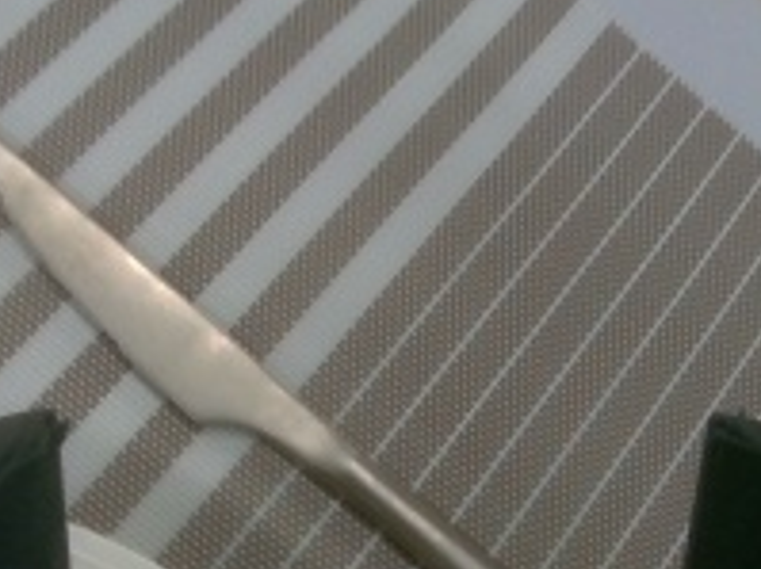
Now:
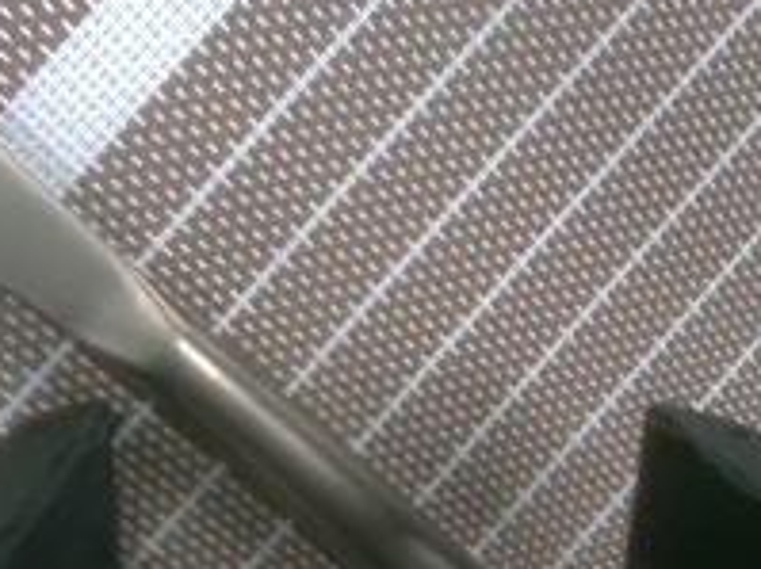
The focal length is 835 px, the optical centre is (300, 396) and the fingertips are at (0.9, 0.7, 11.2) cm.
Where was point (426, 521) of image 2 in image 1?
[498, 567]
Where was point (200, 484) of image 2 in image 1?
[365, 546]
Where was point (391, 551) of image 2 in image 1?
out of view
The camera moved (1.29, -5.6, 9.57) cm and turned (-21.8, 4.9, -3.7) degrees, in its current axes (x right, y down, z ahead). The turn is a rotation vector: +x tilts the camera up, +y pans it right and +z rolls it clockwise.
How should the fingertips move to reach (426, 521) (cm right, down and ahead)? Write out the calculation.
In image 1: (498, 567)
Lens distortion: small
Corrected for the turn = (498, 567) rotated by (21.8, -4.9, 3.7) degrees = (421, 255)
Shift in y = 255 − 521 = -266 px
Pixels from centre = 255 − 396 = -141 px
Depth = (focal length × move down − pixels from centre × move ahead) / shift = (835 × (-5.6) − (-141) × 9.57) / (-266) = (-4676 − (-1349.37)) / (-266) = -3326.63 / (-266) = 12.5 cm
Right of the camera = (x − centre x) × depth / focal length = (426 − 300) × 12.5 / 835 = 1.9 cm
Down from the camera = (y − centre y) × depth / focal length = (521 − 396) × 12.5 / 835 = 1.9 cm
From the fingertips = (right, down, depth) − fingertips = (1.9, 1.9, 12.5) − (0.9, 0.7, 11.2) = (1.0, 1.2, 1.3) cm
Would closing now pinch that exact spot? maybe
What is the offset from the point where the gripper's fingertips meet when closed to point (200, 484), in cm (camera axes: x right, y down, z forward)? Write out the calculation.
In image 1: (365, 546)
Lens distortion: small
Corrected for the turn = (365, 546) rotated by (21.8, -4.9, 3.7) degrees = (293, 226)
Shift in y = 226 − 484 = -258 px
Pixels from centre = 226 − 396 = -170 px
Depth = (focal length × move down − pixels from centre × move ahead) / shift = (835 × (-5.6) − (-170) × 9.57) / (-258) = (-4676 − (-1626.9)) / (-258) = -3049.1 / (-258) = 11.8 cm
Right of the camera = (x − centre x) × depth / focal length = (200 − 300) × 11.8 / 835 = -1.4 cm
Down from the camera = (y − centre y) × depth / focal length = (484 − 396) × 11.8 / 835 = 1.2 cm
From the fingertips = (right, down, depth) − fingertips = (-1.4, 1.2, 11.8) − (0.9, 0.7, 11.2) = (-2.3, 0.5, 0.6) cm
Would closing now pinch that exact spot? maybe
